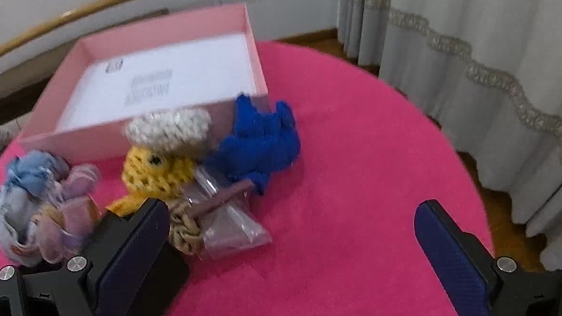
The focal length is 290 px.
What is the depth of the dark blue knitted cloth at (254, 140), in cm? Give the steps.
Real size ≈ 5.5 cm
Opposite edges: (232, 129), (294, 160)
Apparent size = sqrt((294 - 232)^2 + (160 - 129)^2) = 69 px
Distance = focal length * real size / apparent size = 290 * 5.5 / 69 = 23.1 cm
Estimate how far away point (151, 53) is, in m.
0.41
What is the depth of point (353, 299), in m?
0.17
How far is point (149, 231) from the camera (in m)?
0.09
